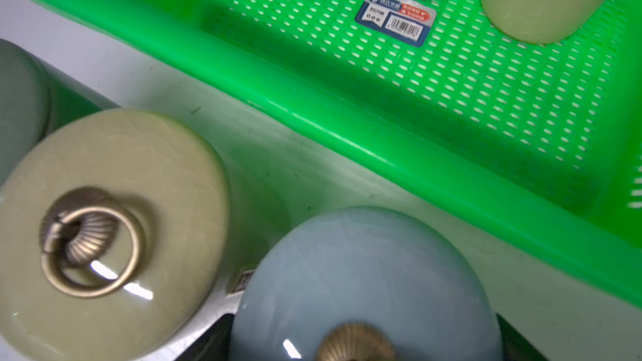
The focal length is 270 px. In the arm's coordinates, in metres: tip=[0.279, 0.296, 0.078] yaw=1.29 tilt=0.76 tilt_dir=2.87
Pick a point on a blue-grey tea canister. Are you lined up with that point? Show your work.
Blue-grey tea canister: pixel (363, 289)
Spot straight below the gripper: (358, 327)
Offset right in the picture ≈ 0.001 m
Offset up in the picture ≈ 0.014 m
Picture right, in the arm's axes = (cos(yaw), sin(yaw)) = (cos(1.29), sin(1.29)) = (0.277, 0.961)
Picture up, in the arm's axes = (-sin(yaw), cos(yaw)) = (-0.961, 0.277)
Move = offset right × picture right + offset up × picture up = 0.001 × (0.277, 0.961) + 0.014 × (-0.961, 0.277) = (-0.013, 0.005) m
New position = tip + move = (0.279, 0.296) + (-0.013, 0.005) = (0.266, 0.301) m
Length of the move = √((-0.013)² + 0.005²) = 0.014 m
Lined up (within 0.02 m)? 0.014 < 0.02, so yes
